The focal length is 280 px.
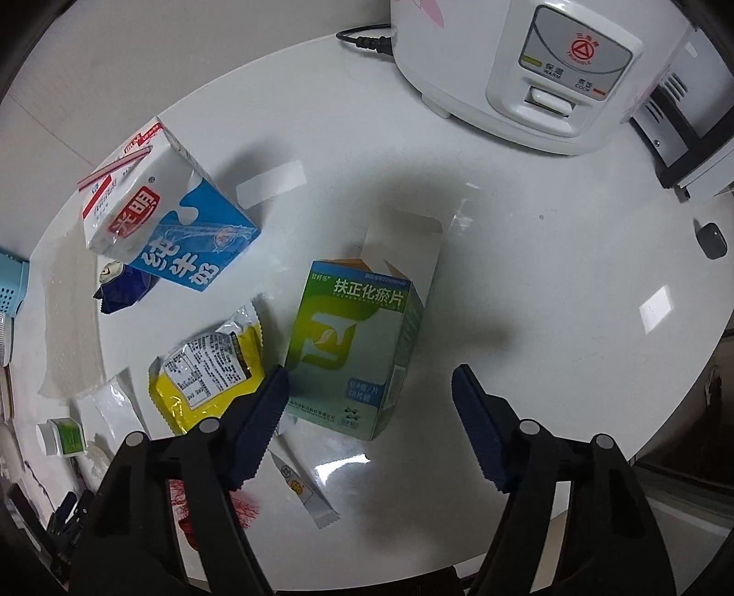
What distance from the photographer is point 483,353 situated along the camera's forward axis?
163mm

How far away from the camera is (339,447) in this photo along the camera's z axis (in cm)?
15.7

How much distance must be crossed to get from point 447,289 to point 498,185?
9.1 cm

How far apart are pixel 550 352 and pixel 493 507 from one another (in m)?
0.114

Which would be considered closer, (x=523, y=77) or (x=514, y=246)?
(x=523, y=77)

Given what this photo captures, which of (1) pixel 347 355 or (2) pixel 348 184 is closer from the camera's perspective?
(1) pixel 347 355

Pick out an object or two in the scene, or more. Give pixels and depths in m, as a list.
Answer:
- green box (353, 353): 0.118 m

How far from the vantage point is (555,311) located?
0.164 metres

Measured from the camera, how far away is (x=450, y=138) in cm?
19.3

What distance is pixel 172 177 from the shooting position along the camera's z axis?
96 millimetres

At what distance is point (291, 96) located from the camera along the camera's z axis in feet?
0.699

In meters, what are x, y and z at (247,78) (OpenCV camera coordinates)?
(-0.144, -0.253, 0.227)

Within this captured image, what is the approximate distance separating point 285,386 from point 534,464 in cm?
9.8

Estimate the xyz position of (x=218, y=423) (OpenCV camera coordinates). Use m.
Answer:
(-0.047, 0.038, 0.071)

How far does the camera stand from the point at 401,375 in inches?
5.68

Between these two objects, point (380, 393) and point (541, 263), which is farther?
point (541, 263)

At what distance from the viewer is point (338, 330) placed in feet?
0.397

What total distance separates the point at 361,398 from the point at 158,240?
0.428 ft
